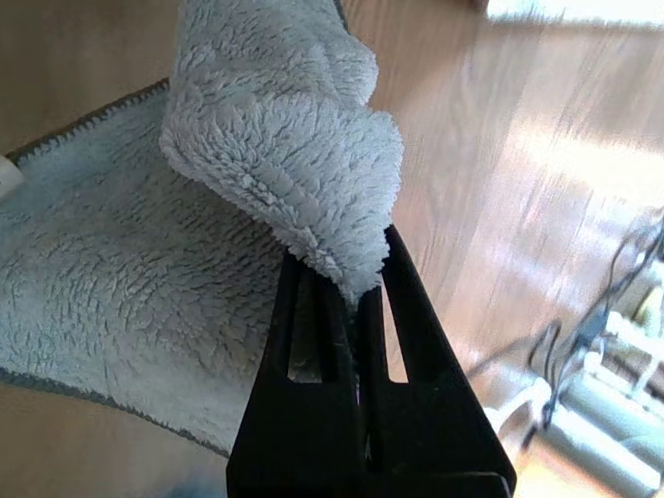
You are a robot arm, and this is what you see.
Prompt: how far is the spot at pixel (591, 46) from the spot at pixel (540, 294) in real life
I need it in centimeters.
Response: 43.0 centimeters

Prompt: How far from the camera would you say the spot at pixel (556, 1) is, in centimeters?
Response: 46.8 centimeters

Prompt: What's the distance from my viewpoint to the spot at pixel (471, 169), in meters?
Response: 0.528 meters

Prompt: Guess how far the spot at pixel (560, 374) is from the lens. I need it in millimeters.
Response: 1248 millimeters

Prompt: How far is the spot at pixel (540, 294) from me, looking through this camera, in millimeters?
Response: 891 millimeters

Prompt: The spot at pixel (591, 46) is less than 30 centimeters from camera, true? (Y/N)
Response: N

